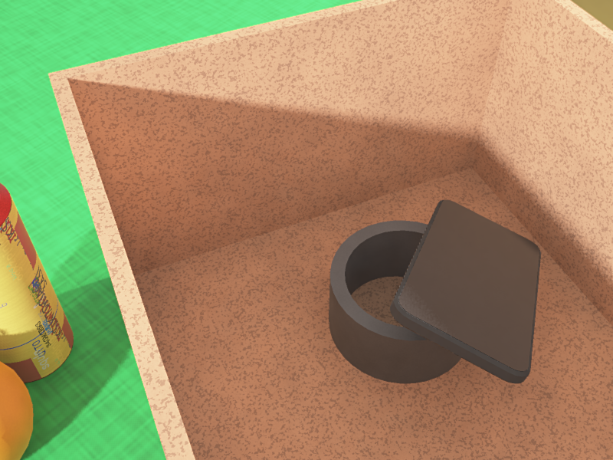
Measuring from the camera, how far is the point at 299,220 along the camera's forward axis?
1.690 feet

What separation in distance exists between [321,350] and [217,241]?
0.115m

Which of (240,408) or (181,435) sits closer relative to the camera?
(181,435)

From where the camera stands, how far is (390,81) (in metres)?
0.455

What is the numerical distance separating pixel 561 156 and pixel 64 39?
50.3 cm

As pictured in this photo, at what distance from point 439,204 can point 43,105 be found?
38.0cm

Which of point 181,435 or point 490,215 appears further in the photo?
point 490,215

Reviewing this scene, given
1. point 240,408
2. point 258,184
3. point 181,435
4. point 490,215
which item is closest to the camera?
point 181,435

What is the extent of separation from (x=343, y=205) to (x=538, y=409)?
203 millimetres

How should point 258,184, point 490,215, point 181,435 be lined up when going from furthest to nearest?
point 490,215 > point 258,184 > point 181,435

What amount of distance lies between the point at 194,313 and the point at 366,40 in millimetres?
210

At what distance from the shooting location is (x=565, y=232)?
46.9 centimetres

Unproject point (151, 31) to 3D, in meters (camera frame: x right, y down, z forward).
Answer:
(-0.160, -0.204, 0.704)

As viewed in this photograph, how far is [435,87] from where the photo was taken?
18.73 inches

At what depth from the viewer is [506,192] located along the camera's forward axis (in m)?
0.521

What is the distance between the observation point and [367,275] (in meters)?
0.471

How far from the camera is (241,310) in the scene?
1.516 feet

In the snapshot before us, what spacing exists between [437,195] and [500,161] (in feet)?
0.177

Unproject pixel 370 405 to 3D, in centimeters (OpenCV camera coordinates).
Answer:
(3.9, 10.6, 41.4)

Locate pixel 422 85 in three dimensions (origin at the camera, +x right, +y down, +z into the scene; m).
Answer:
(0.080, -0.099, 0.469)

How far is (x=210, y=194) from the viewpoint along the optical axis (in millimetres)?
459

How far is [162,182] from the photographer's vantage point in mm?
435
